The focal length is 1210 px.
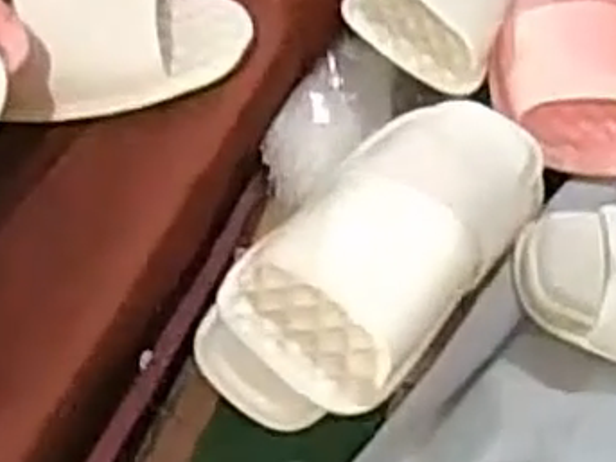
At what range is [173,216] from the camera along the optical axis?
576mm

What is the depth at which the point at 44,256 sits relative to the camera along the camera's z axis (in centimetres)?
54.6

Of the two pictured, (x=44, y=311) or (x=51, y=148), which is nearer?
(x=44, y=311)

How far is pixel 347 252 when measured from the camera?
0.573 m

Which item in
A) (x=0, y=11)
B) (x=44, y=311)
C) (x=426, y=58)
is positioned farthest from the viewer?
(x=426, y=58)

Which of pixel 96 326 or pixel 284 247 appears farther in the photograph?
pixel 284 247

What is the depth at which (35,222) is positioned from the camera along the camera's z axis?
557 mm

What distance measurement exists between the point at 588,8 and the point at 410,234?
10.33 inches

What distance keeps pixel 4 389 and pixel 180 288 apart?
11.0 cm

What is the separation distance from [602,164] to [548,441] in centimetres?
21.0

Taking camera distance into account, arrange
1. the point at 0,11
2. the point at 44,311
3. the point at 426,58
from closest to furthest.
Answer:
the point at 44,311
the point at 0,11
the point at 426,58

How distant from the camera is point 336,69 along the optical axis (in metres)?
0.721

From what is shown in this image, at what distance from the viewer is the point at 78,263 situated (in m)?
0.548

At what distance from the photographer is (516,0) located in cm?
81.5

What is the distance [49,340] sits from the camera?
520 mm

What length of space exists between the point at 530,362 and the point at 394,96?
0.198 meters

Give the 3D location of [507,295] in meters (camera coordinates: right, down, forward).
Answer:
(0.106, 0.034, 0.633)

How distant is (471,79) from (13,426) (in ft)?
1.244

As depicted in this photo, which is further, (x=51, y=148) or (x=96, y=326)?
(x=51, y=148)

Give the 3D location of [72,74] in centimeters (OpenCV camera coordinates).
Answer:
(-11.4, -7.6, 60.0)

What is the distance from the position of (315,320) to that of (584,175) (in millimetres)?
223

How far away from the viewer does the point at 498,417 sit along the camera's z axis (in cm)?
59.7

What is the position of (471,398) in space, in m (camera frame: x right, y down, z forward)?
(0.083, 0.084, 0.605)
